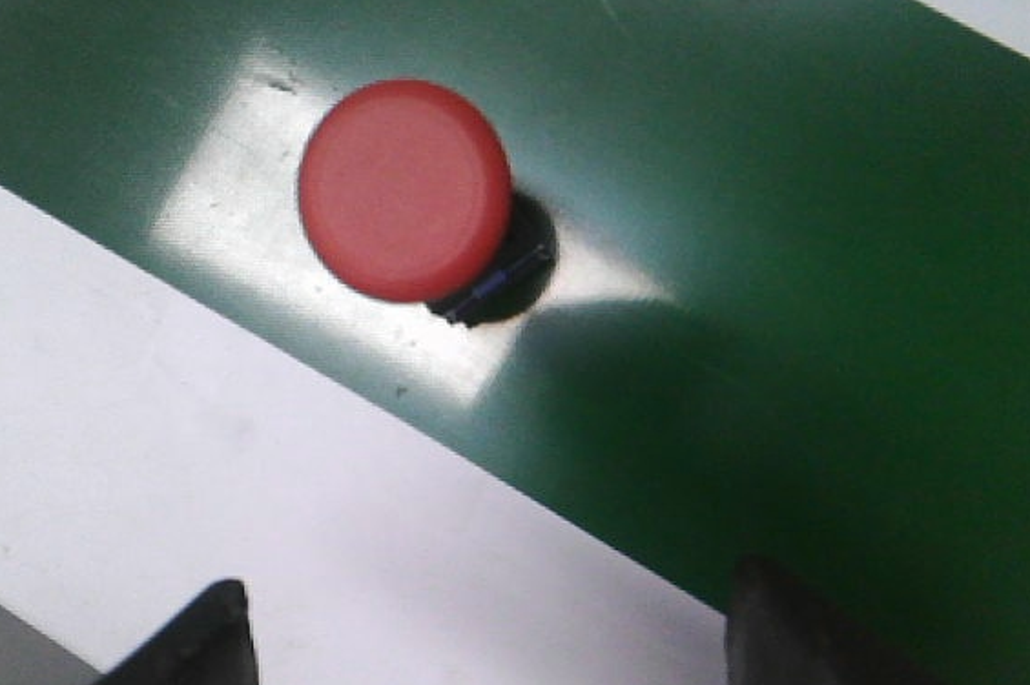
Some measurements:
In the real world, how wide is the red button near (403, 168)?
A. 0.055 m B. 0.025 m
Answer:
B
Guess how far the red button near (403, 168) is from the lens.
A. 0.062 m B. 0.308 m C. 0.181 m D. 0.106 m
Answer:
D
